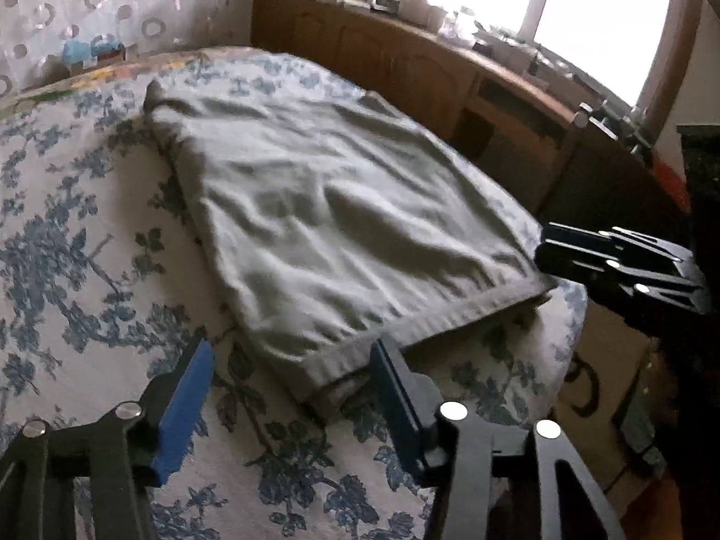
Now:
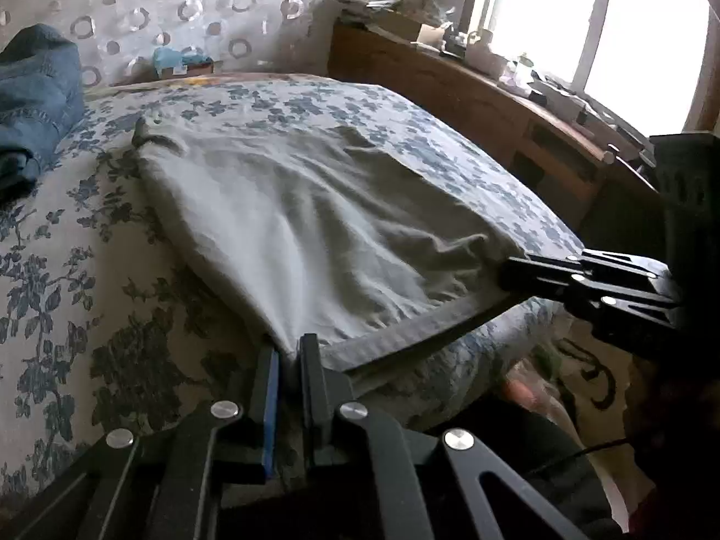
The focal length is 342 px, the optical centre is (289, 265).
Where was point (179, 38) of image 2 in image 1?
[88, 28]
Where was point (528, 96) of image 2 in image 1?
[472, 47]
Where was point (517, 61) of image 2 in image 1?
[457, 12]
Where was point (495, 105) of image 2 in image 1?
[435, 60]
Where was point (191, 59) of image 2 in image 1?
[102, 48]
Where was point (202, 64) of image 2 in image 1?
[113, 52]
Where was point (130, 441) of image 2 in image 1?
on the gripper
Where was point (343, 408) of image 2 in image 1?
on the gripper
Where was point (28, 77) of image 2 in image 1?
out of view
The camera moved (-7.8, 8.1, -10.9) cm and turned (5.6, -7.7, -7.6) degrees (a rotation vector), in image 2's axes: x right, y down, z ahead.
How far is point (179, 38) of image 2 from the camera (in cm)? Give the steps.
In image 1: (88, 28)
Lens distortion: too large to triangulate
Depth ≈ 160.7 cm
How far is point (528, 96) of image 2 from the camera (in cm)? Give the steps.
In image 1: (472, 47)
Lens distortion: too large to triangulate
Depth ≈ 115.1 cm
